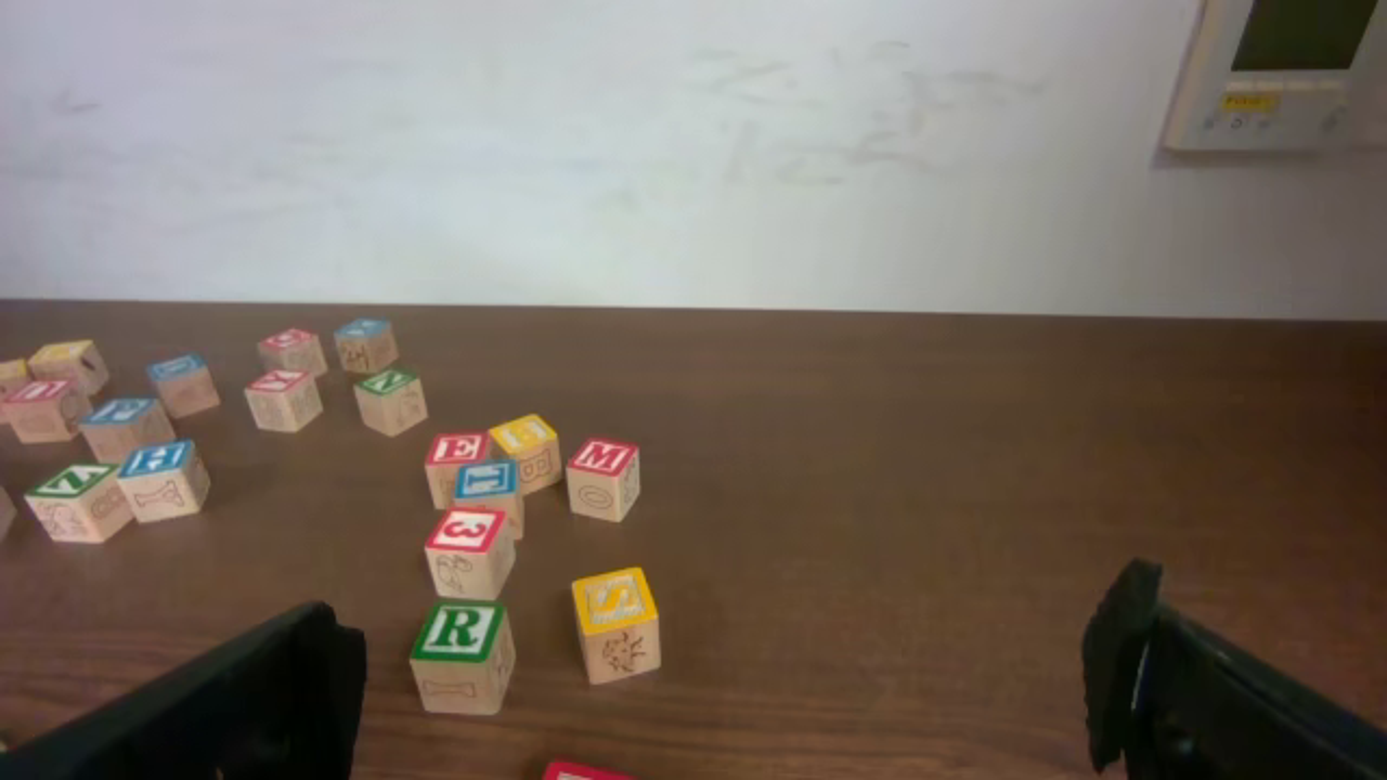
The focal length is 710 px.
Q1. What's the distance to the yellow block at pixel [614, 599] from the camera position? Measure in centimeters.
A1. The camera sees the yellow block at pixel [614, 599] at a depth of 28.9 centimeters.

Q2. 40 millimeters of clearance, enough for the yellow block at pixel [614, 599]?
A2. Yes.

